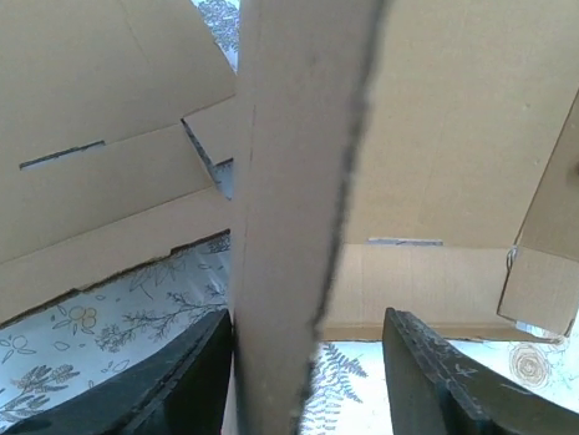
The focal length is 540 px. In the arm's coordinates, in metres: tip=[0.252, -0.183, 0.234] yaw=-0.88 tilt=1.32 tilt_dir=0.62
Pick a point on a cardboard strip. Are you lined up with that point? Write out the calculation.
Cardboard strip: pixel (8, 289)
Going straight down, the gripper lands at: (214, 425)
Gap right in the picture ≈ -0.135 m
Gap up in the picture ≈ 0.073 m
Picture right, in the arm's axes = (cos(yaw), sin(yaw)) = (cos(-0.88), sin(-0.88)) = (0.637, -0.771)
Picture up, in the arm's axes = (-sin(yaw), cos(yaw)) = (0.771, 0.637)
Move = gap right * picture right + gap up * picture up = -0.135 * (0.637, -0.771) + 0.073 * (0.771, 0.637) = (-0.030, 0.151) m
Target = tip + move = (0.252, -0.183) + (-0.030, 0.151) = (0.222, -0.032) m
Length of the move = sqrt((-0.030)^2 + 0.151^2) = 0.154 m
Lined up (within 0.02 m)? 0.154 >= 0.02, so no
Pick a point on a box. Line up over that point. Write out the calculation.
Box: pixel (451, 69)
Going straight down, the gripper lands at: (214, 425)
Gap right in the picture ≈ 0.103 m
Gap up in the picture ≈ 0.183 m
Picture right, in the arm's axes = (cos(yaw), sin(yaw)) = (cos(-0.88), sin(-0.88)) = (0.637, -0.771)
Picture up, in the arm's axes = (-sin(yaw), cos(yaw)) = (0.771, 0.637)
Move = gap right * picture right + gap up * picture up = 0.103 * (0.637, -0.771) + 0.183 * (0.771, 0.637) = (0.207, 0.037) m
Target = tip + move = (0.252, -0.183) + (0.207, 0.037) = (0.459, -0.146) m
Length of the move = sqrt(0.207^2 + 0.037^2) = 0.210 m
Lined up already (within 0.02 m)? 0.210 >= 0.02, so no
